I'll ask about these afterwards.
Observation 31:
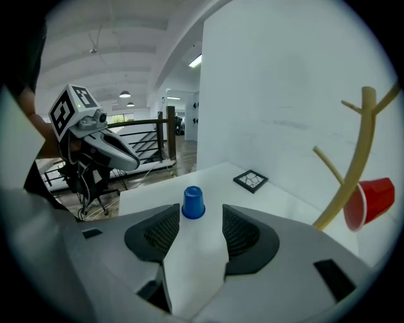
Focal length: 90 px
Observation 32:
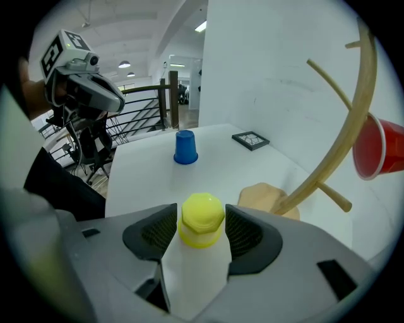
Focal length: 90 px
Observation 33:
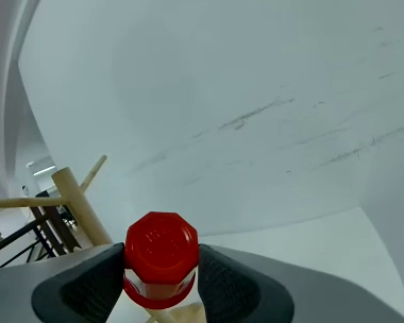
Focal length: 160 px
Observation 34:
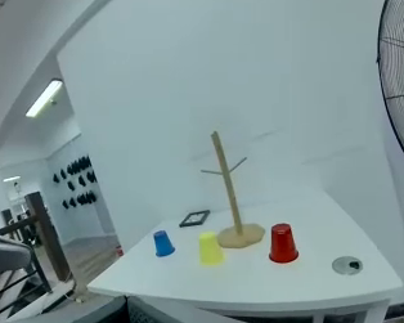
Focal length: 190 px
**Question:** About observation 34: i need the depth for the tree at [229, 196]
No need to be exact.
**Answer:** 25 in

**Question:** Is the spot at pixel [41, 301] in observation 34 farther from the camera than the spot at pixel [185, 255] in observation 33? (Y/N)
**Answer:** Y

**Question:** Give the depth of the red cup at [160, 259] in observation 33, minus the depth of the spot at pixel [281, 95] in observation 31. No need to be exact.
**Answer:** -8 in

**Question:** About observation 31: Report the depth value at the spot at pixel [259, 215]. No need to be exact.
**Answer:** 3 in

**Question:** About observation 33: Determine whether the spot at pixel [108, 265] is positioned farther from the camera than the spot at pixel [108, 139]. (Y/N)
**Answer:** N

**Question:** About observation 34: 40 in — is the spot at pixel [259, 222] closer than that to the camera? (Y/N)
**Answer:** Y

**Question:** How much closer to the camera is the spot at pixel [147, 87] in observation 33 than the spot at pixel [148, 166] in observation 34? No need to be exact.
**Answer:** 26 in

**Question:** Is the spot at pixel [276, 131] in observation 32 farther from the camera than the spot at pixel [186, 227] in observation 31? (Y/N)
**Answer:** Y

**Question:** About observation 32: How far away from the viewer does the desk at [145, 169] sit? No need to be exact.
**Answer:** 9 in

